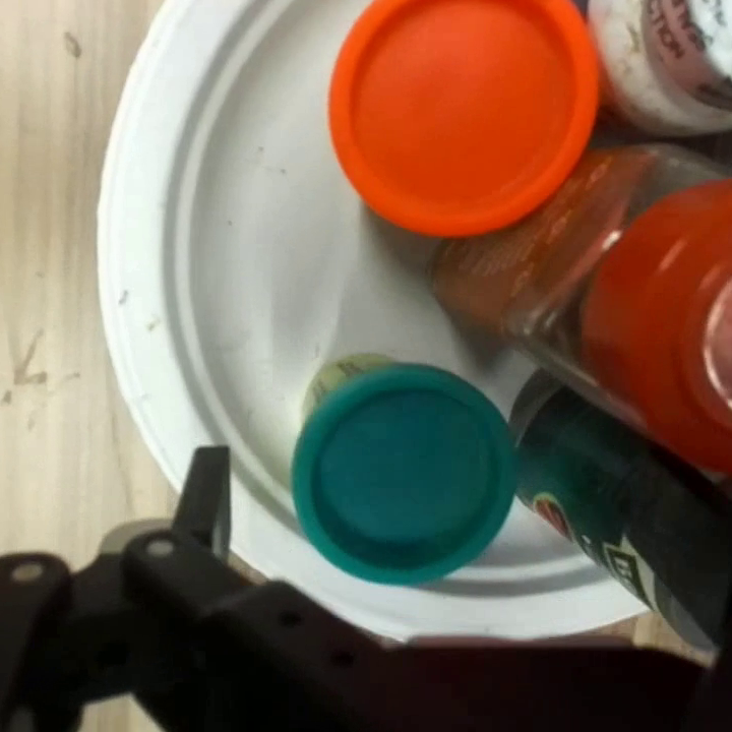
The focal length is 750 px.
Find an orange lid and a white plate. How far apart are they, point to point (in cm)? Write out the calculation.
Orange lid: at (463, 89), depth ~ 14.4 cm
White plate: at (263, 283), depth ~ 20.4 cm
Offset across the image ~ 5.1 cm
Depth offset = 20.4 - 14.4 = 6.0 cm
Straight-line distance = sqrt(offset across the image**2 + depth offset**2) = sqrt(5.1**2 + 6.0**2) = 7.9 cm
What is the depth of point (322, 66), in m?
0.191
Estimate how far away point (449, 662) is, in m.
0.090
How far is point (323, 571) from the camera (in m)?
0.209
